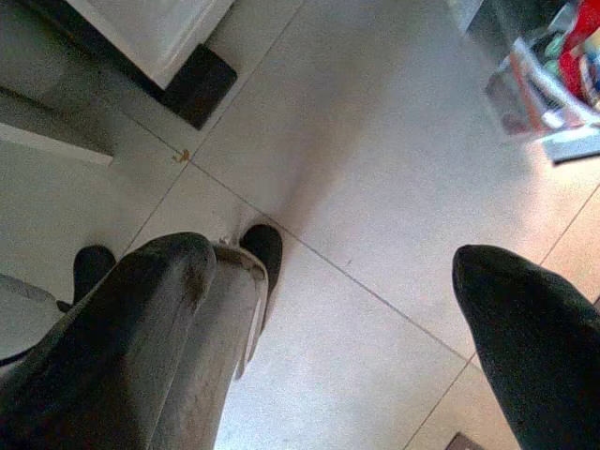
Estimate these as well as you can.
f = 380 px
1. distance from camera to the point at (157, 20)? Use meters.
0.454 m
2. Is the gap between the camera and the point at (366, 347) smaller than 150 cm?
Yes
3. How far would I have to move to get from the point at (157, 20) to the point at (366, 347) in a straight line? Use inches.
22.0 in
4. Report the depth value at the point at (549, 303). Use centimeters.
6.7 cm
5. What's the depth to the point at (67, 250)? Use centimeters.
62.8 cm
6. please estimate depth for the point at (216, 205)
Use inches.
24.6 in
